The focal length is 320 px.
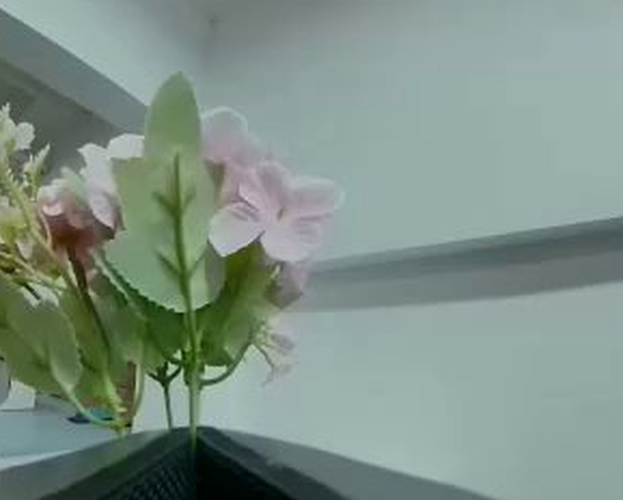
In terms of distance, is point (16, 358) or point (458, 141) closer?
point (16, 358)

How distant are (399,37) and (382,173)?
619 mm

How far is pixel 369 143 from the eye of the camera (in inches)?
46.35

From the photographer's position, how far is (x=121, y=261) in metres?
0.087

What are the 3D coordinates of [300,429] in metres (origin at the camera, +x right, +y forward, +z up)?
(-0.009, 1.114, -0.652)

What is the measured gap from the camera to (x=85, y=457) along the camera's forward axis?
61 mm

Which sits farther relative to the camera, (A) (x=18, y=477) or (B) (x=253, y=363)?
(B) (x=253, y=363)

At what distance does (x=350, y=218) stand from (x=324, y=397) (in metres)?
0.628

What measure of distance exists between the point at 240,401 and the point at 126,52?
59.77 inches

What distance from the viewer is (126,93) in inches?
41.63

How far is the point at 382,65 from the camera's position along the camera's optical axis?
1249 millimetres

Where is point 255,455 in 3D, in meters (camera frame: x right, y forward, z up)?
(-0.012, 0.080, -0.057)

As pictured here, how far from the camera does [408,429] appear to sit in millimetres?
1008

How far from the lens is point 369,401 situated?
1.077 metres

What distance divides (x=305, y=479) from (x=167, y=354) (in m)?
0.059

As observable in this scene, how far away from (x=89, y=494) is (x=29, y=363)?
59 mm

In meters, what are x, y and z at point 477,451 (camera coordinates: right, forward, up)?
(0.547, 0.921, -0.590)

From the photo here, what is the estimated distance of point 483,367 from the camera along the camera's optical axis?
39.33 inches

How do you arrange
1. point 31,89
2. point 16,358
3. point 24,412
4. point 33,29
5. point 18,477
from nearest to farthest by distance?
1. point 18,477
2. point 16,358
3. point 33,29
4. point 24,412
5. point 31,89

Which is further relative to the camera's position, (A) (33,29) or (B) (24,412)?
(B) (24,412)

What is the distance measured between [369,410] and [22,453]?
1182mm

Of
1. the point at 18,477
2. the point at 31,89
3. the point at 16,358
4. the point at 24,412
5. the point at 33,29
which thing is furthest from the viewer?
the point at 31,89

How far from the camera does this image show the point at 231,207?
0.103 m
